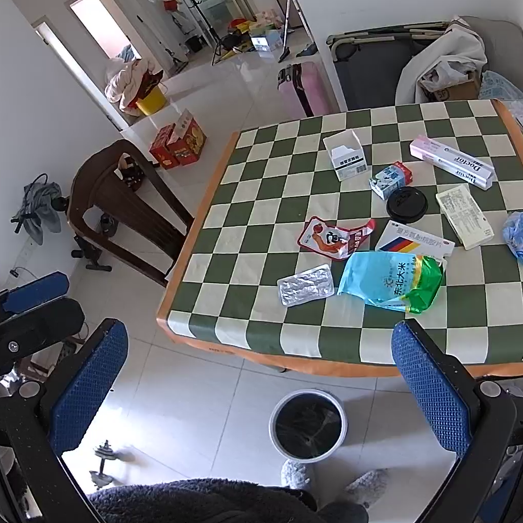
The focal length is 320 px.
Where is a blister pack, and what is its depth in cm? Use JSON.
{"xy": [306, 284], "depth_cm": 60.0}
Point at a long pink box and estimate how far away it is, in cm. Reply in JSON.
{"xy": [451, 162], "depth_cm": 57.7}
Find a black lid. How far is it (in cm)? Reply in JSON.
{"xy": [407, 204], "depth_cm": 59.2}
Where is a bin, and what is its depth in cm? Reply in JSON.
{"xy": [308, 425], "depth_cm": 93.9}
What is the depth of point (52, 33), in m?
2.603
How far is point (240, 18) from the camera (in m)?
3.604
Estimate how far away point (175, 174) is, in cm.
249.2
